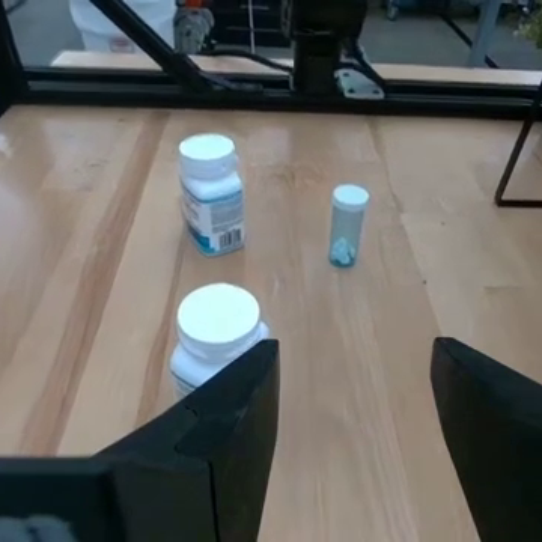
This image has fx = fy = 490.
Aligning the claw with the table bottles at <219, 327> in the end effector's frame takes 5.3 centimetres left and 4.8 centimetres down.
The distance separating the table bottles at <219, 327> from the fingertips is 13.1 centimetres.
